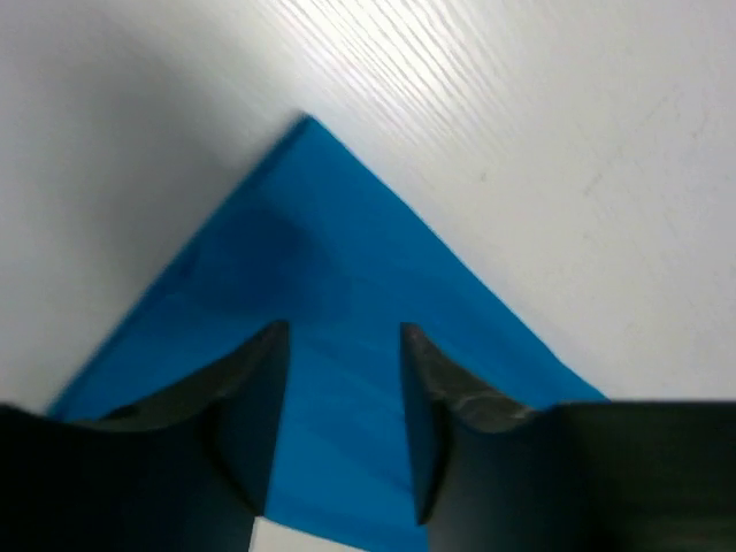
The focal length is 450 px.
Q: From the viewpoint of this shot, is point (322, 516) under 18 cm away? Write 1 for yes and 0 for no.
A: 0
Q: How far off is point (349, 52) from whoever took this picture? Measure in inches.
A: Point (349, 52) sits about 7.0 in away.
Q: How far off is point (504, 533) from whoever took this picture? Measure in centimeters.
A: Around 5.4 cm.
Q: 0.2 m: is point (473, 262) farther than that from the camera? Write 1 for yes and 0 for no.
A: 1
